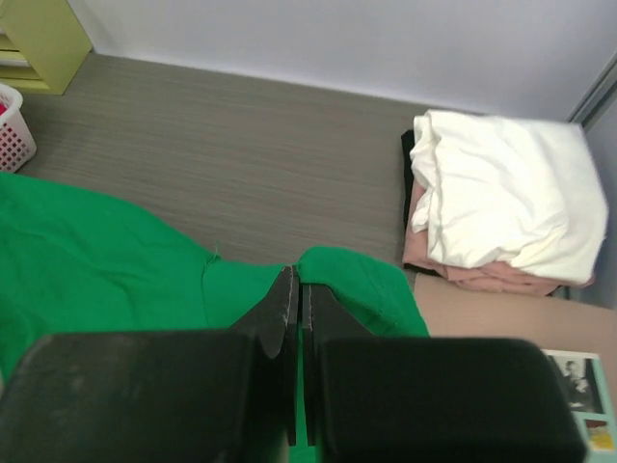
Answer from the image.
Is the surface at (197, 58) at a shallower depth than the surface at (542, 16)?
nope
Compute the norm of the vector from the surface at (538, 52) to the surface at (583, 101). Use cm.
Straight line: 11.9 cm.
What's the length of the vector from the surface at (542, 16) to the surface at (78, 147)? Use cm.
I'd say 75.1 cm.
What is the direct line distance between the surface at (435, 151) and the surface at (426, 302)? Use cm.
About 19.7 cm, straight-line.
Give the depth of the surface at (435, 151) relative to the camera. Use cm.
49.7 cm from the camera.
